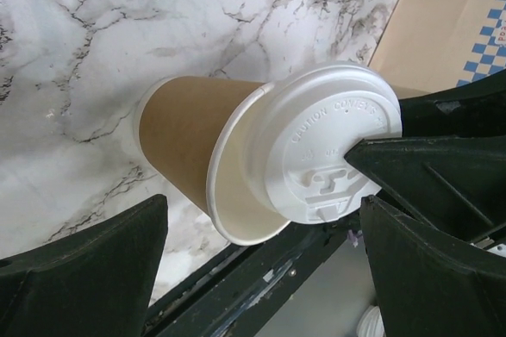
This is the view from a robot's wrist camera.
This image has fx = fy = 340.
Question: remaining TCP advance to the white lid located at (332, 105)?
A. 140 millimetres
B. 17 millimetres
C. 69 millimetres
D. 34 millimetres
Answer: D. 34 millimetres

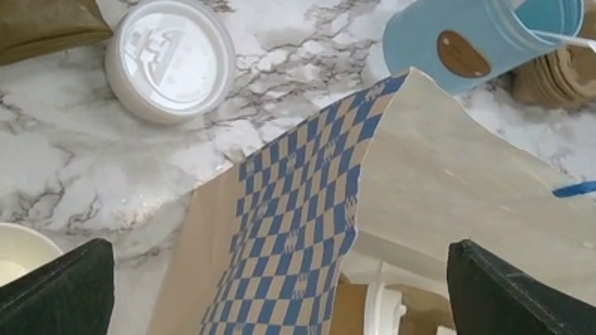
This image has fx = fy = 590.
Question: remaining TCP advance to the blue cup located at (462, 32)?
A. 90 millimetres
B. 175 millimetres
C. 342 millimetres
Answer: C. 342 millimetres

